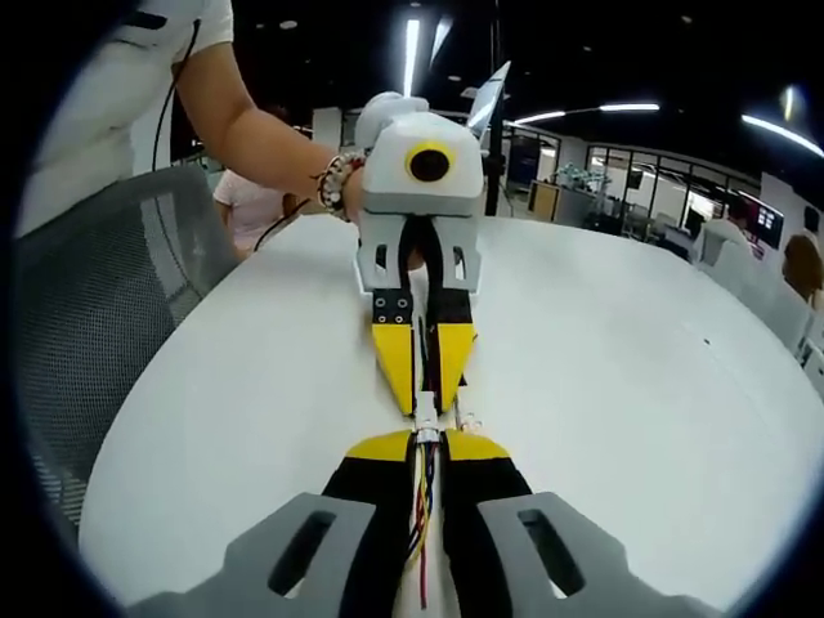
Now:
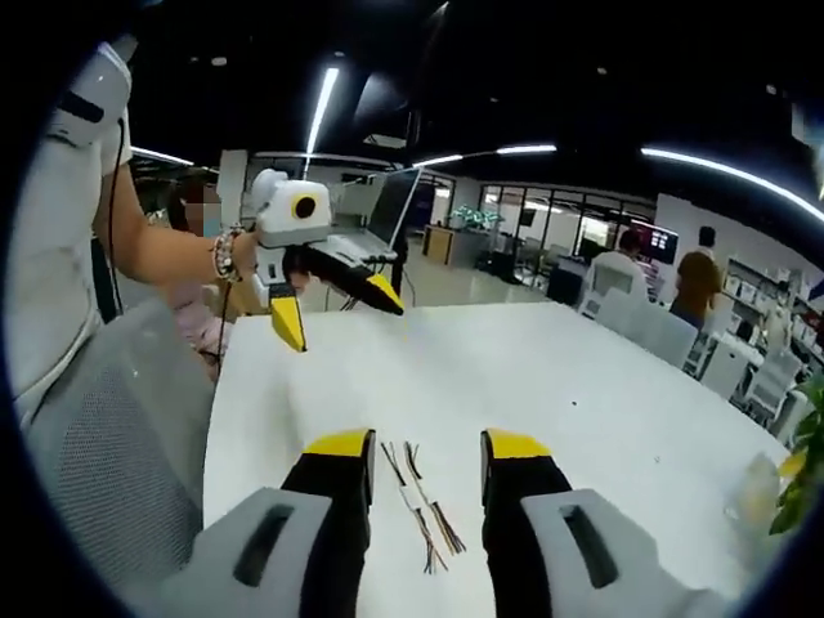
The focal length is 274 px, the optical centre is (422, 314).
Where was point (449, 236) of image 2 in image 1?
[556, 192]
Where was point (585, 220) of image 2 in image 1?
[691, 194]
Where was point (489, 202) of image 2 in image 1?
[596, 164]
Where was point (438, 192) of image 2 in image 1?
[544, 151]
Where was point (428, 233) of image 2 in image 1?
[533, 189]
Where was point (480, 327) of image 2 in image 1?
[587, 245]
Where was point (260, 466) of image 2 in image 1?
[233, 331]
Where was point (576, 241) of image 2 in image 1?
[683, 212]
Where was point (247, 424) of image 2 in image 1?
[252, 290]
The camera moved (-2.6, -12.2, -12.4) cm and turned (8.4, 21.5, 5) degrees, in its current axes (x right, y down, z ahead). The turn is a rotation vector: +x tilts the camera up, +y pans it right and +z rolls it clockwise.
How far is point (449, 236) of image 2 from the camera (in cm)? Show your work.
Match in image 1: (556, 192)
Lens distortion: too large to triangulate
Depth by eye ≈ 521.3 cm
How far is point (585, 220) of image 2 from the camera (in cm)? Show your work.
Match in image 1: (691, 194)
Lens distortion: too large to triangulate
Depth by eye ≈ 456.6 cm
